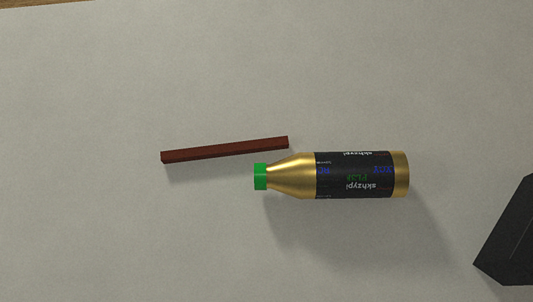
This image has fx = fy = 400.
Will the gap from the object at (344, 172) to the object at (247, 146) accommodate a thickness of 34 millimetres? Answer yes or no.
no

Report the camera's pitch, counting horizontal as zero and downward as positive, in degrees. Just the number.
71

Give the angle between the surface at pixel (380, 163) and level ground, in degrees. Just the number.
11

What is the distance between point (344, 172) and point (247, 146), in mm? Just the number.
116

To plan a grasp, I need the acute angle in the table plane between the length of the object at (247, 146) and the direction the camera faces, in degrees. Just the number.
86

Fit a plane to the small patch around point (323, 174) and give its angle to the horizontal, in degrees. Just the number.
14

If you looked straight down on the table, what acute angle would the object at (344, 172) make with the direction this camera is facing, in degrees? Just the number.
88

